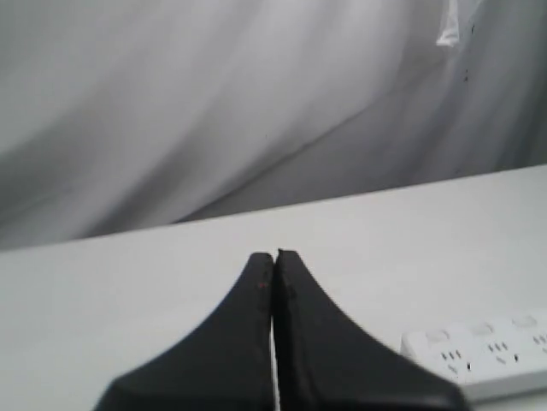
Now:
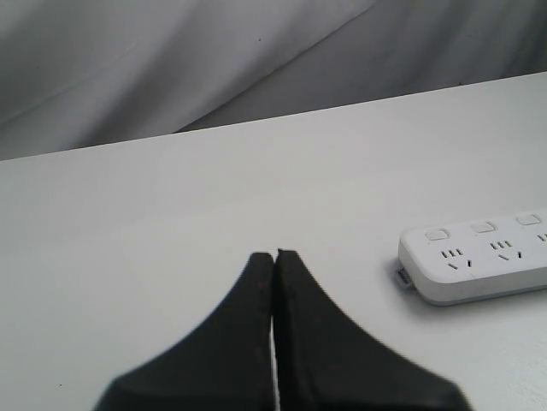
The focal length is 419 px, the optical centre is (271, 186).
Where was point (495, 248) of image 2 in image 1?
[492, 351]
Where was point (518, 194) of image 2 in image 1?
[514, 292]
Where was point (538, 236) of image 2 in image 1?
[534, 339]
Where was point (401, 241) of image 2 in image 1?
[403, 341]
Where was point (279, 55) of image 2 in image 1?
[284, 148]
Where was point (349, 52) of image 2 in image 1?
[349, 145]
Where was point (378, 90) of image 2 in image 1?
[377, 179]
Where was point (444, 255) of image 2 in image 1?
[444, 357]
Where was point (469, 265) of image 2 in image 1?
[468, 367]
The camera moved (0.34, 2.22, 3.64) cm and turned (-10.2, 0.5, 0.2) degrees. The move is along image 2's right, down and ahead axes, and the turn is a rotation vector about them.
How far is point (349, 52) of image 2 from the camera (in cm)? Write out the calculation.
Match in image 1: (349, 145)
Lens distortion: small
With the camera's turn undone = (349, 145) rotated by (10.2, -0.5, -0.2) degrees = (348, 67)
Shift in y = 67 - 52 = 15 px
Pixels from centre = 67 - 186 = -119 px
Depth = (focal length * move down - pixels from centre * move ahead) / shift = (419 * 2.22 - (-119) * 3.64) / 15 = (930.18 - (-433.16)) / 15 = 1363.34 / 15 = 90.9 cm
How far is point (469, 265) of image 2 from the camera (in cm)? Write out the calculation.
Match in image 1: (468, 367)
Lens distortion: small
With the camera's turn undone = (468, 367) rotated by (10.2, -0.5, -0.2) degrees = (453, 283)
Shift in y = 283 - 265 = 18 px
Pixels from centre = 283 - 186 = 97 px
Depth = (focal length * move down - pixels from centre * move ahead) / shift = (419 * 2.22 - 97 * 3.64) / 18 = (930.18 - 353.08) / 18 = 577.1 / 18 = 32.1 cm
